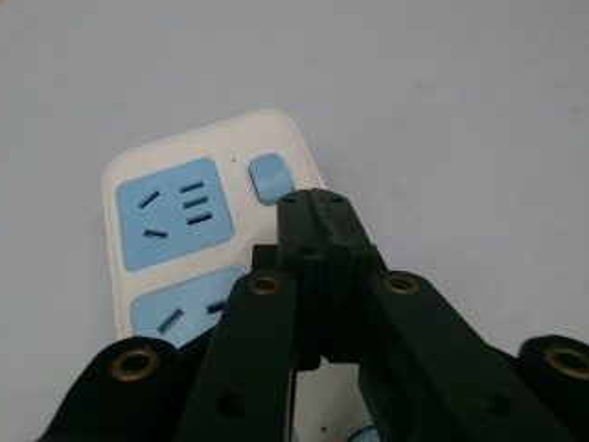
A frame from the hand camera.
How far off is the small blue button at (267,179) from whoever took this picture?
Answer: Approximately 128 millimetres.
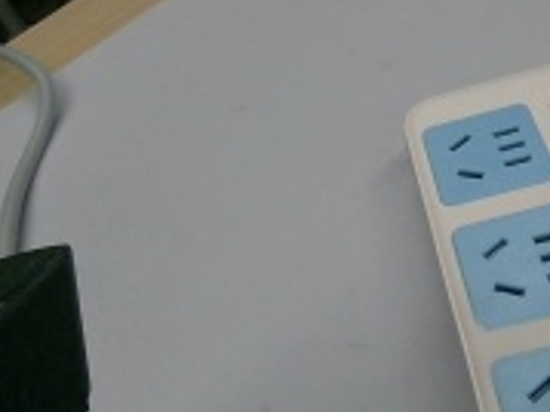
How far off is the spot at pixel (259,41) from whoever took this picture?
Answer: Approximately 321 millimetres.
